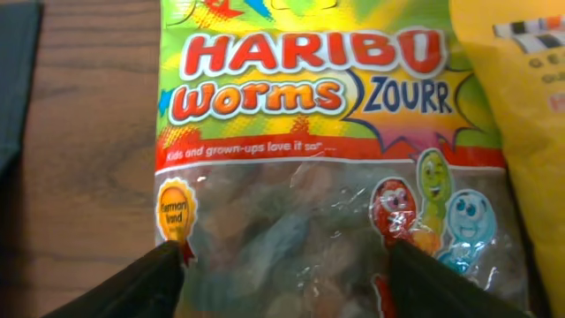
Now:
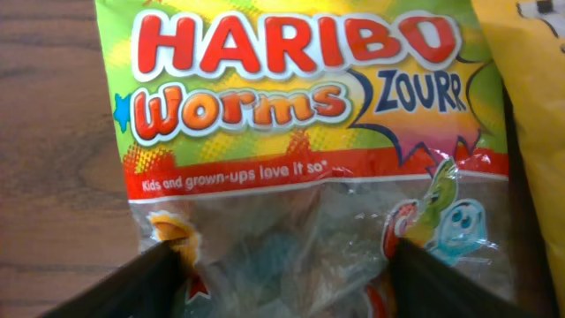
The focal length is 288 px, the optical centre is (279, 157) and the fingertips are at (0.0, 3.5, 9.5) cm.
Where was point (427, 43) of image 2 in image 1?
[416, 58]
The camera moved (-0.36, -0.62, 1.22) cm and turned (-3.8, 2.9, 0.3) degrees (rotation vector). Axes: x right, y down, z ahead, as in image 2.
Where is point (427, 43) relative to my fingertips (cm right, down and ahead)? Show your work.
Same point in image 1: (416, 58)
Lens distortion: small
Without the rotation = (416, 58) rotated by (3.8, -2.9, -0.3) degrees = (401, 38)
Parallax in x = 401 − 427 = -26 px
Pixels from centre = 401 − 279 = 122 px
Depth = (focal length × move right − pixels from centre × move ahead) / parallax = (288 × (-0.36) − 122 × 1.22) / (-26) = (-103.68 − 148.84) / (-26) = -252.52 / (-26) = 9.7 cm
Right of the camera = (x − centre x) × depth / focal length = (427 − 279) × 9.7 / 288 = 5.0 cm
Down from the camera = (y − centre y) × depth / focal length = (43 − 157) × 9.7 / 288 = -3.8 cm
From the fingertips = (right, down, depth) − fingertips = (5.0, -3.8, 9.7) − (0.0, 3.5, 9.5) = (5.0, -7.3, 0.2) cm
Between the fingers? no
